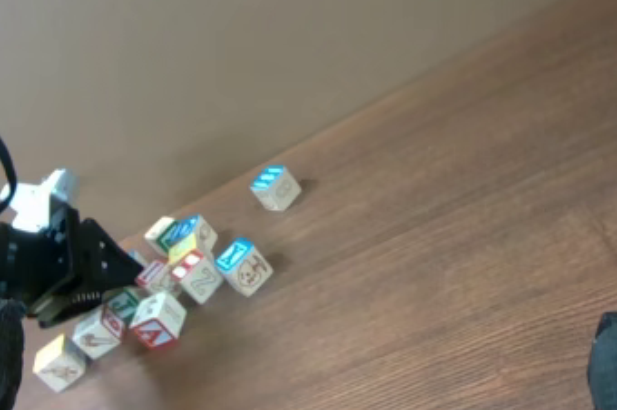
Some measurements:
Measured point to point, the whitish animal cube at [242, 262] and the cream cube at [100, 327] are 6 in apart.
